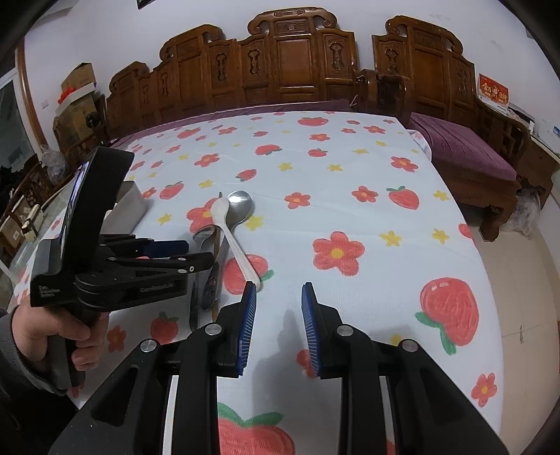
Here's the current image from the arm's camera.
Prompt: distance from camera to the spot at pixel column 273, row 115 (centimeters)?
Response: Somewhere near 56.9 cm.

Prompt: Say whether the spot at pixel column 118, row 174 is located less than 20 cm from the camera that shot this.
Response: Yep

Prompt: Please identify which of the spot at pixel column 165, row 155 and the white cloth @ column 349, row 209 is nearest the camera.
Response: The white cloth @ column 349, row 209 sits closer.

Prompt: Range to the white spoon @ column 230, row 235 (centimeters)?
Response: 24.2 cm or so.

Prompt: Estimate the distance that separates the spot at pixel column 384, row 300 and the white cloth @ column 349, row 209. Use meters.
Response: Looks like 0.127 m.

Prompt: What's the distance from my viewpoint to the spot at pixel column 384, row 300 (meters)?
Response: 0.176 m, roughly.

